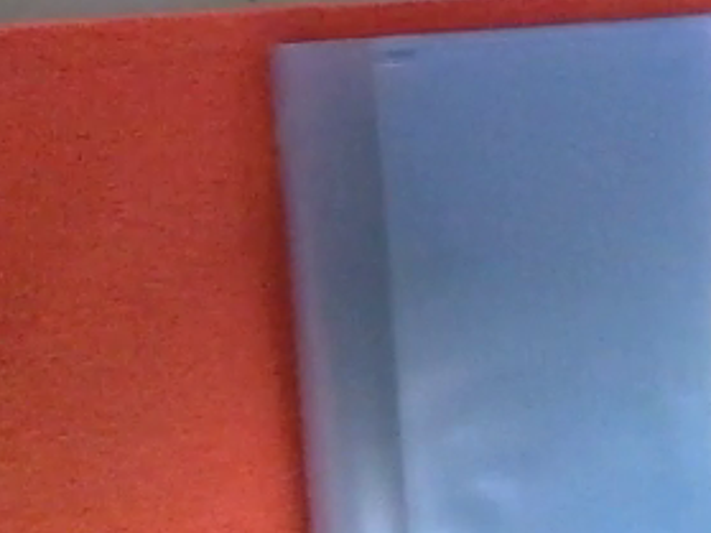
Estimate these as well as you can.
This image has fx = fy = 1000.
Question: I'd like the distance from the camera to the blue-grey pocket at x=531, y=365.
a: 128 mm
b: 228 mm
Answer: a

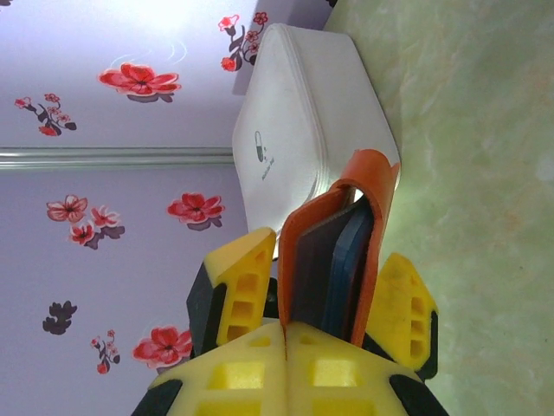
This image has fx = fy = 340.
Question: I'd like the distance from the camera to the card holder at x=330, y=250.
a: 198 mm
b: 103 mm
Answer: b

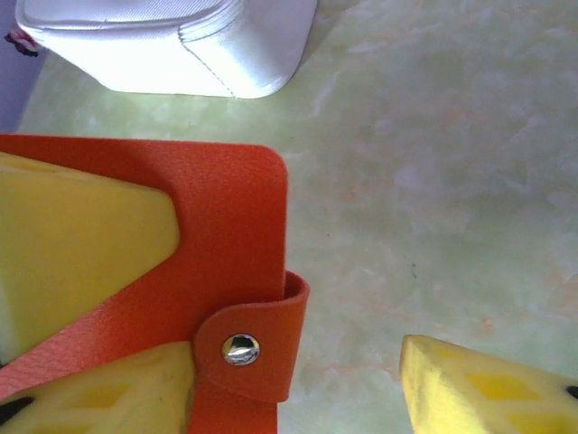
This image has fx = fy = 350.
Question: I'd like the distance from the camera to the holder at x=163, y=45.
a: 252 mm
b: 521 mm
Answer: a

